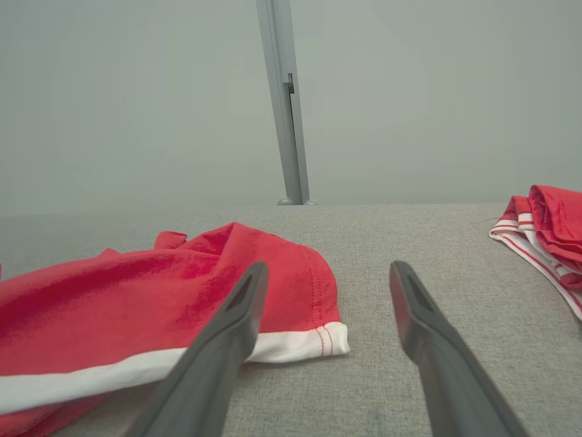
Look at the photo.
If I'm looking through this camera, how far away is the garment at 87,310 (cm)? About 17.3cm
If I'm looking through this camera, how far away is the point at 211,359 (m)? About 0.069m
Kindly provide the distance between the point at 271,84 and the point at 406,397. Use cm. About 62.4cm
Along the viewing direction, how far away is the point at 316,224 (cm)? About 33.0cm
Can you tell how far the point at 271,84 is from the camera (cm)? About 63.9cm
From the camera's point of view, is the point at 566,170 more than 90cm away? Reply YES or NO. NO
